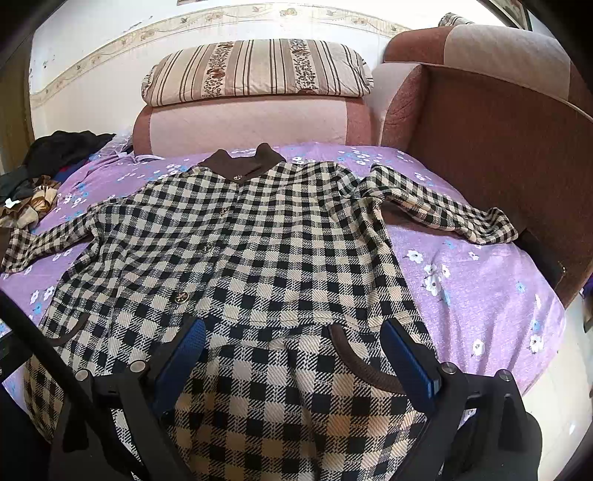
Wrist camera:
### So how far away from us is the spot at pixel (384,122) in this picture?
A) 63.0 centimeters
B) 28.0 centimeters
C) 42.0 centimeters
D) 94.6 centimeters
A) 63.0 centimeters

### Can you estimate how far the spot at pixel (384,122) is from the spot at pixel (165,201)?
A) 24.9 centimeters
B) 41.8 centimeters
C) 70.3 centimeters
C) 70.3 centimeters

### depth check: the spot at pixel (356,214) beyond the spot at pixel (391,342)?
A) No
B) Yes
B) Yes

### What distance separates the spot at pixel (307,78) from the camera?
A) 52.9 centimeters
B) 110.0 centimeters
C) 25.4 centimeters
A) 52.9 centimeters

### How long would a straight line from the spot at pixel (307,78) to the spot at pixel (174,292) be?
A) 67.4 centimeters
B) 114.8 centimeters
A) 67.4 centimeters

### Given the spot at pixel (165,201) and the spot at pixel (174,292), return the one farther from the camera.
A) the spot at pixel (174,292)
B) the spot at pixel (165,201)
B) the spot at pixel (165,201)

